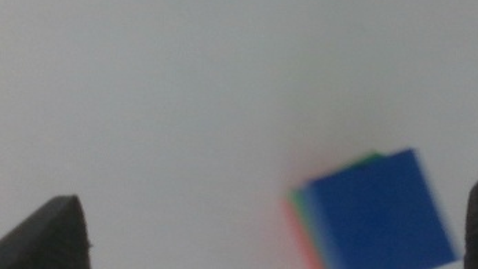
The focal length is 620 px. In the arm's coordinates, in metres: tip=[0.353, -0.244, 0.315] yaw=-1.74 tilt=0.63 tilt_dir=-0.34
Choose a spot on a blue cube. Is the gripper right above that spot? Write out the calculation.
Blue cube: pixel (382, 221)
Where the gripper would land: (222, 239)
Gap right in the picture ≈ 0.062 m
Gap up in the picture ≈ 0.006 m
Picture right, in the arm's axes = (cos(yaw), sin(yaw)) = (cos(-1.74), sin(-1.74)) = (-0.168, -0.986)
Picture up, in the arm's axes = (-sin(yaw), cos(yaw)) = (0.986, -0.168)
Move = gap right × picture right + gap up × picture up = 0.062 × (-0.168, -0.986) + 0.006 × (0.986, -0.168) = (-0.004, -0.062) m
Target = tip + move = (0.353, -0.244) + (-0.004, -0.062) = (0.349, -0.306) m
Distance to move = √((-0.004)² + (-0.062)²) = 0.062 m
Lined up (within 0.02 m)? 0.062 ≥ 0.02, so no
